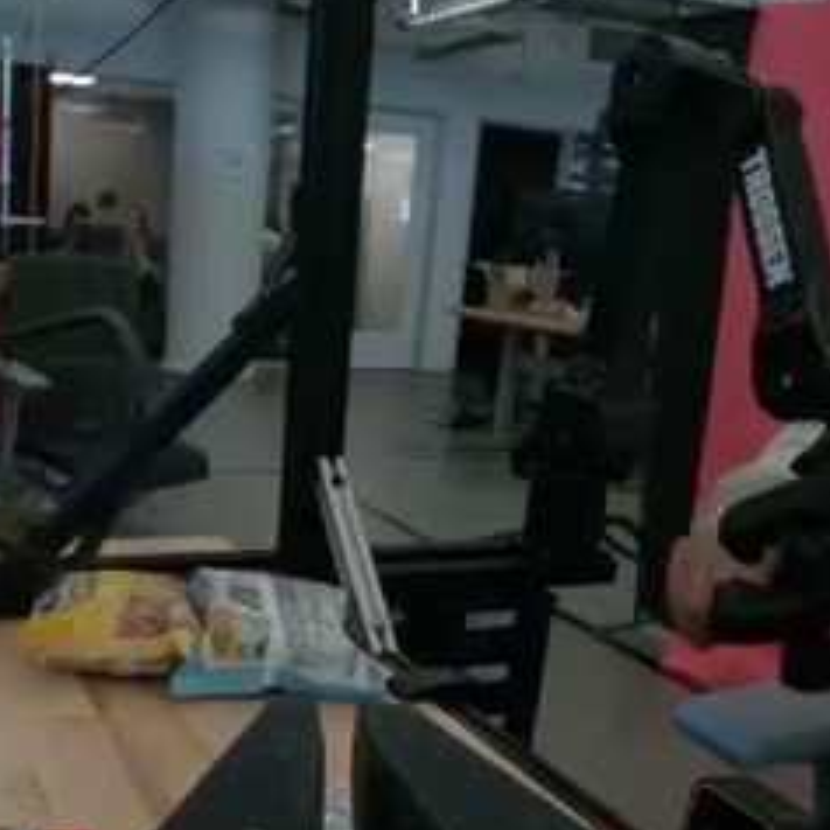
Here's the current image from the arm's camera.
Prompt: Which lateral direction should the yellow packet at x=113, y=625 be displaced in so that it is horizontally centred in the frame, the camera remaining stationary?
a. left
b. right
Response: b

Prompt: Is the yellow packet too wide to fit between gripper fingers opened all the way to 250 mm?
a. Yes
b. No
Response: b

